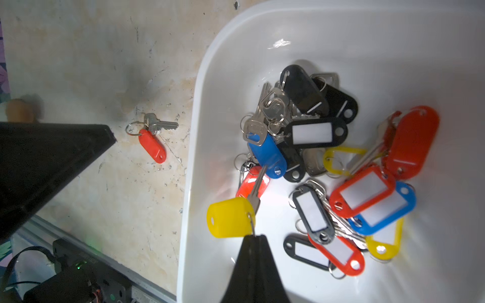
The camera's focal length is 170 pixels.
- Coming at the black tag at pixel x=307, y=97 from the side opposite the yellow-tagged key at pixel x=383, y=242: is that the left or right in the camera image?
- left
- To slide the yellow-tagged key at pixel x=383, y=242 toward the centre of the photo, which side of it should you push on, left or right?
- right
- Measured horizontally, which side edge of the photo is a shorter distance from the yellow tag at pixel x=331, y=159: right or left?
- right
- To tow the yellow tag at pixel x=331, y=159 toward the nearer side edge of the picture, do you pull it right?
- yes
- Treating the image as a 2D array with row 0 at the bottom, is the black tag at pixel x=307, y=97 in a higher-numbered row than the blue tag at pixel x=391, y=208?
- yes
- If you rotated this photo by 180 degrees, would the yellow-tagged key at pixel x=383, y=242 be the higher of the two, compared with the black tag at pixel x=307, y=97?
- yes
